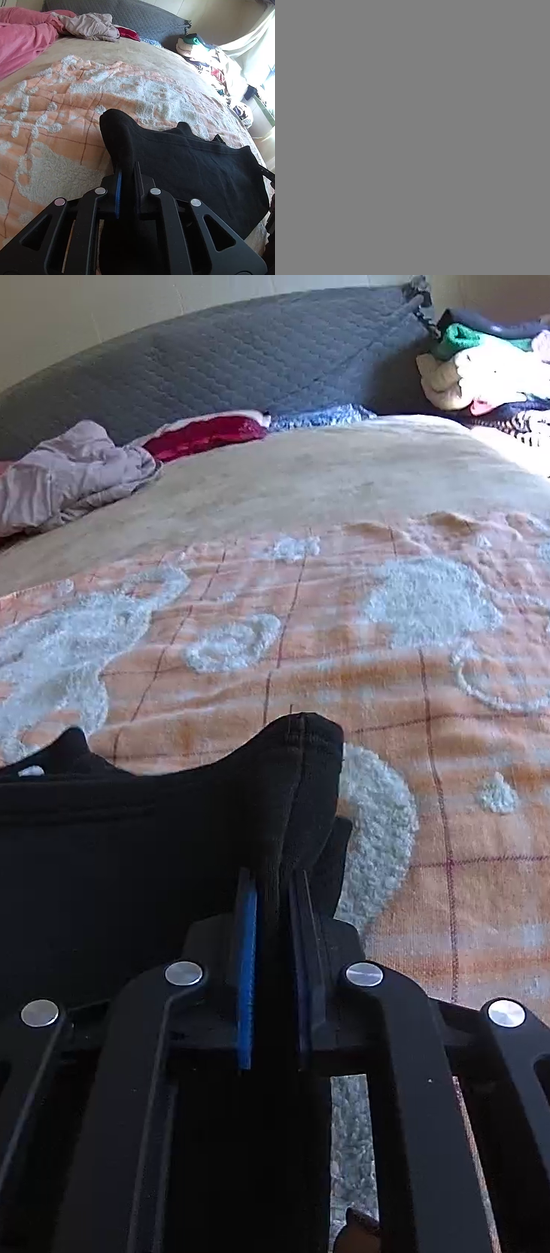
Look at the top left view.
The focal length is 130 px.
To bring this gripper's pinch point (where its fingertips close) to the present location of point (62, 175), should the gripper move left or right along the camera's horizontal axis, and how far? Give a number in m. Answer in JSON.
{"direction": "left", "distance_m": 0.072}

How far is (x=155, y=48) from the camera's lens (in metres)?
1.07

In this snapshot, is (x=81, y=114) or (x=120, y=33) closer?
(x=81, y=114)

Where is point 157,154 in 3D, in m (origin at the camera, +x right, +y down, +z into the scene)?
(0.027, 0.023, 0.172)

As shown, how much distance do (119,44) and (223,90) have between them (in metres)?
1.50

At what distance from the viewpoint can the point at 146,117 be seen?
0.823ft

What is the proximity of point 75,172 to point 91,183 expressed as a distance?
2.3 centimetres

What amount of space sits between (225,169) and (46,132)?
0.30 m

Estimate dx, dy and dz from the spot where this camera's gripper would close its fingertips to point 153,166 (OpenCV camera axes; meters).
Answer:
(0.031, 0.004, 0.029)

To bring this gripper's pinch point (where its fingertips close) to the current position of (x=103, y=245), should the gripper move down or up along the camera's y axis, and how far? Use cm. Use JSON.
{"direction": "down", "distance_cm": 7.1}

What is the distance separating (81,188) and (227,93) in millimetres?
2002

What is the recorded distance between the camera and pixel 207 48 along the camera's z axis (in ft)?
4.08

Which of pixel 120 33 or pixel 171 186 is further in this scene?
pixel 120 33

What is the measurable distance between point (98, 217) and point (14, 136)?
16.0 cm

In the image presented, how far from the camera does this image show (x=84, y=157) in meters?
0.15

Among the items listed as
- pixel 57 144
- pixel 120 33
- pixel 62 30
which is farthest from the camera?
pixel 120 33

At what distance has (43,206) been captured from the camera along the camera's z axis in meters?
0.10

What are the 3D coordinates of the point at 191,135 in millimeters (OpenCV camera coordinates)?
(104, -3, 236)

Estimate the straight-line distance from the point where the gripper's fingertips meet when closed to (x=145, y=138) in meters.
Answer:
0.07

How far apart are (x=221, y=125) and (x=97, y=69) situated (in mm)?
439

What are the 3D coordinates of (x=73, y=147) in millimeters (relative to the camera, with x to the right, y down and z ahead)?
(-81, 13, 151)

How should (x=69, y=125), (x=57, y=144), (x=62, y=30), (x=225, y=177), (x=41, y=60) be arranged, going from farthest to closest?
(x=62, y=30), (x=41, y=60), (x=225, y=177), (x=69, y=125), (x=57, y=144)

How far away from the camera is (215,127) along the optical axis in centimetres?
36.2

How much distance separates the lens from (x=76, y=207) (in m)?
0.06

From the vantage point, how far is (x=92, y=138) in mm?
171

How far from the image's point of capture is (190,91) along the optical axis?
0.49 m

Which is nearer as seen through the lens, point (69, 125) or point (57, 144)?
point (57, 144)
